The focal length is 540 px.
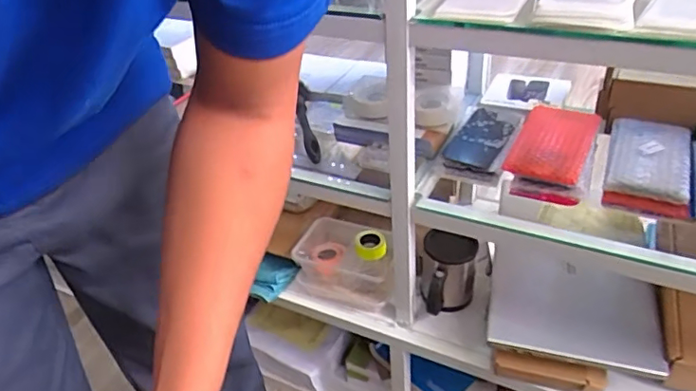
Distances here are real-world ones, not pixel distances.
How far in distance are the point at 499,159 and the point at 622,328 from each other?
29.0 cm

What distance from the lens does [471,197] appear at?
1084mm

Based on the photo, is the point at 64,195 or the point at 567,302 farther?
the point at 567,302

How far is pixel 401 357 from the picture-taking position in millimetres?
895

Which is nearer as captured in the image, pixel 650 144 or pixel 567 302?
pixel 650 144

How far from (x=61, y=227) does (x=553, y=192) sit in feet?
1.864

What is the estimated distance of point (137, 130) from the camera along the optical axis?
52.3cm

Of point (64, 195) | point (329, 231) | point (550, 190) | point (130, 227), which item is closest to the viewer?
point (64, 195)

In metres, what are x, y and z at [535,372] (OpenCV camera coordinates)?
(0.259, 0.244, 0.748)

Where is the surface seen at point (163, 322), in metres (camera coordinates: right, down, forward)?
(-0.128, 0.088, 0.377)

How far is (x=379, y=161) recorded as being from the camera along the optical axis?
0.799 m

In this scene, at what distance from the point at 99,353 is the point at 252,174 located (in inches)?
17.45

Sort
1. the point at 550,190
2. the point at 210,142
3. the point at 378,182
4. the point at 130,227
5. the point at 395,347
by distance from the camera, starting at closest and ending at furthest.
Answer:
the point at 210,142
the point at 130,227
the point at 550,190
the point at 378,182
the point at 395,347

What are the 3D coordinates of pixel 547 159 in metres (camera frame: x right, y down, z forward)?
(0.265, -0.047, 0.717)

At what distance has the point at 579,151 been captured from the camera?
71.4 cm

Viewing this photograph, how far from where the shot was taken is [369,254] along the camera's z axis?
89.7 cm

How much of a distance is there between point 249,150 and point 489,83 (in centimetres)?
65.5

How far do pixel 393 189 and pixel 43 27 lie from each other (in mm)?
512

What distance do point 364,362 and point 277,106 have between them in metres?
0.807

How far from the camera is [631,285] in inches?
30.72

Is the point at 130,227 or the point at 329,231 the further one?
the point at 329,231

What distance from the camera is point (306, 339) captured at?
115.2cm

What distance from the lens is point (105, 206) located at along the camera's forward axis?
1.640 feet
